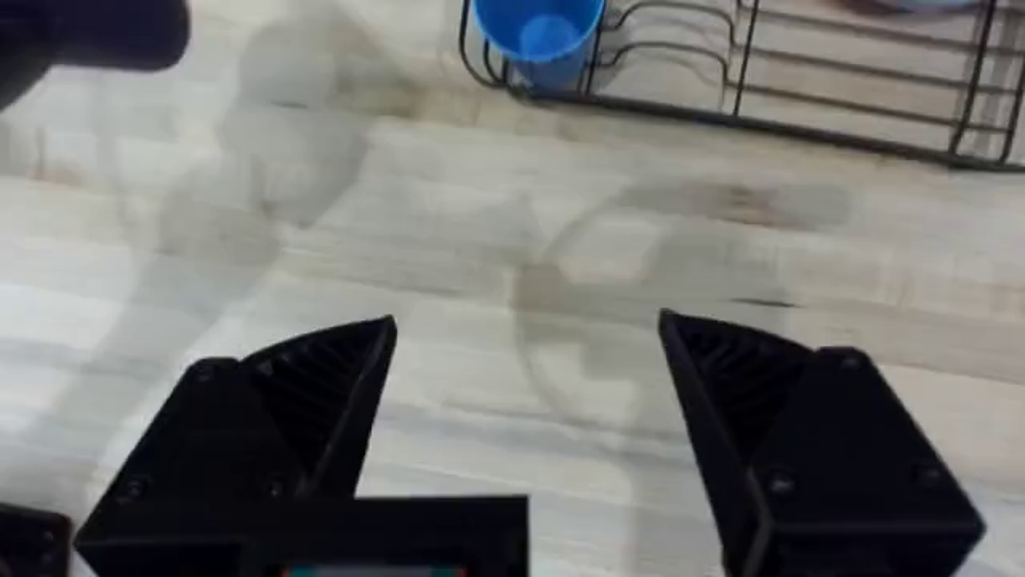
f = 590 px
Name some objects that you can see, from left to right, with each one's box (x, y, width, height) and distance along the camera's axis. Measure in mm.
1. black wire dish rack: [458, 0, 567, 171]; 429 mm
2. blue plastic cup: [472, 0, 133, 90]; 439 mm

